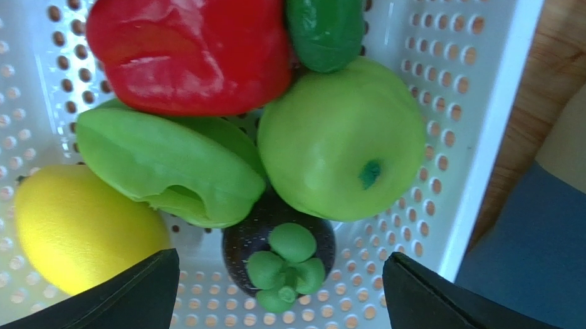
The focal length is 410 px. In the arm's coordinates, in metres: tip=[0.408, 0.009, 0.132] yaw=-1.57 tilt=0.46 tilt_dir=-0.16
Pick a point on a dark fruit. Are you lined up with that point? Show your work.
Dark fruit: pixel (279, 249)
Where the gripper would land: (269, 189)
Gap right in the picture ≈ 0.004 m
Gap up in the picture ≈ -0.026 m
Picture right, in the arm's axes = (cos(yaw), sin(yaw)) = (cos(-1.57), sin(-1.57)) = (0.001, -1.000)
Picture up, in the arm's axes = (-sin(yaw), cos(yaw)) = (1.000, 0.001)
Move = gap right × picture right + gap up × picture up = 0.004 × (0.001, -1.000) + (-0.026) × (1.000, 0.001) = (-0.026, -0.004) m
Goal = tip + move = (0.408, 0.009) + (-0.026, -0.004) = (0.382, 0.005) m
Distance to move = √((-0.026)² + (-0.004)²) = 0.026 m
Lined up (within 0.02 m)? 0.026 ≥ 0.02, so no
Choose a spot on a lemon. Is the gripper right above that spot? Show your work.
Lemon: pixel (86, 227)
Where the gripper would land: (269, 189)
Gap right in the picture ≈ -0.090 m
Gap up in the picture ≈ -0.011 m
Picture right, in the arm's axes = (cos(yaw), sin(yaw)) = (cos(-1.57), sin(-1.57)) = (0.001, -1.000)
Picture up, in the arm's axes = (-sin(yaw), cos(yaw)) = (1.000, 0.001)
Move = gap right × picture right + gap up × picture up = -0.090 × (0.001, -1.000) + (-0.011) × (1.000, 0.001) = (-0.011, 0.090) m
Goal = tip + move = (0.408, 0.009) + (-0.011, 0.090) = (0.397, 0.099) m
Distance to move = √((-0.011)² + 0.090²) = 0.091 m
Lined up (within 0.02 m)? 0.091 ≥ 0.02, so no
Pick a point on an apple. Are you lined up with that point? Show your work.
Apple: pixel (345, 138)
Where the gripper would land: (269, 189)
Gap right in the picture ≈ 0.031 m
Gap up in the picture ≈ 0.036 m
Picture right, in the arm's axes = (cos(yaw), sin(yaw)) = (cos(-1.57), sin(-1.57)) = (0.001, -1.000)
Picture up, in the arm's axes = (-sin(yaw), cos(yaw)) = (1.000, 0.001)
Move = gap right × picture right + gap up × picture up = 0.031 × (0.001, -1.000) + 0.036 × (1.000, 0.001) = (0.036, -0.031) m
Goal = tip + move = (0.408, 0.009) + (0.036, -0.031) = (0.444, -0.022) m
Distance to move = √(0.036² + (-0.031)²) = 0.048 m
Lined up (within 0.02 m)? 0.048 ≥ 0.02, so no
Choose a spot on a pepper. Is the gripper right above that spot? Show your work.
Pepper: pixel (189, 44)
Where the gripper would land: (269, 189)
Gap right in the picture ≈ -0.031 m
Gap up in the picture ≈ 0.072 m
Picture right, in the arm's axes = (cos(yaw), sin(yaw)) = (cos(-1.57), sin(-1.57)) = (0.001, -1.000)
Picture up, in the arm's axes = (-sin(yaw), cos(yaw)) = (1.000, 0.001)
Move = gap right × picture right + gap up × picture up = -0.031 × (0.001, -1.000) + 0.072 × (1.000, 0.001) = (0.072, 0.031) m
Goal = tip + move = (0.408, 0.009) + (0.072, 0.031) = (0.480, 0.040) m
Distance to move = √(0.072² + 0.031²) = 0.078 m
Lined up (within 0.02 m)? 0.078 ≥ 0.02, so no
